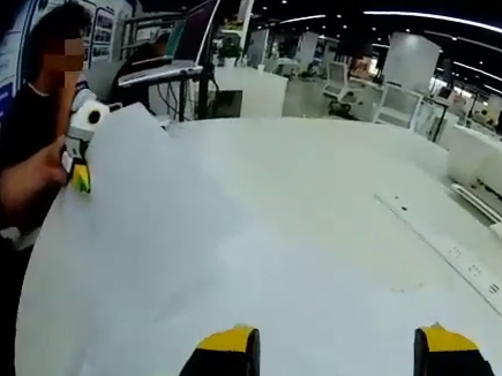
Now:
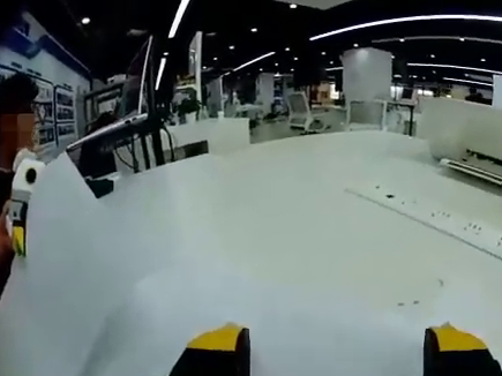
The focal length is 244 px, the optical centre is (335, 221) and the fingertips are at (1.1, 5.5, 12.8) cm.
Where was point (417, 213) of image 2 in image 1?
[418, 227]
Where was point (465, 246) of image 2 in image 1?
[445, 263]
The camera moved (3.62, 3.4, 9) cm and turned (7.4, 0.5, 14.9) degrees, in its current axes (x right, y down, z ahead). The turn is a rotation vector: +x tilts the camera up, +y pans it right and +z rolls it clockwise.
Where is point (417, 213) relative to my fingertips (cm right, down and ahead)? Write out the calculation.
Match in image 1: (418, 227)
Lens distortion: small
With the camera's turn undone = (418, 227) rotated by (-7.4, -0.5, -14.9) degrees = (419, 237)
Shift in y = 237 - 213 = 24 px
Pixels from centre = 237 - 221 = 16 px
Depth = (focal length * move down - pixels from centre * move ahead) / shift = (244 * 3.4 - 16 * 9) / 24 = (829.6 - 144) / 24 = 685.6 / 24 = 28.6 cm
Right of the camera ~ 10.0 cm
Down from the camera ~ -0.9 cm
From the fingertips = (right, down, depth) - fingertips = (10.0, -0.9, 28.6) - (1.1, 5.5, 12.8) = (8.9, -6.4, 15.8) cm
Between the fingers? no
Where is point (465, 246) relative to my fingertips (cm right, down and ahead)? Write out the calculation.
Match in image 1: (445, 263)
Lens distortion: large, but it has little effect on this depth
With the camera's turn undone = (445, 263) rotated by (-7.4, -0.5, -14.9) degrees = (456, 265)
Shift in y = 265 - 246 = 19 px
Pixels from centre = 265 - 221 = 44 px
Depth = (focal length * move down - pixels from centre * move ahead) / shift = (244 * 3.4 - 44 * 9) / 19 = (829.6 - 396) / 19 = 433.6 / 19 = 22.8 cm
Right of the camera ~ 13.6 cm
Down from the camera ~ 2.6 cm
From the fingertips = (right, down, depth) - fingertips = (13.6, 2.6, 22.8) - (1.1, 5.5, 12.8) = (12.5, -2.9, 10.0) cm
Between the fingers? no
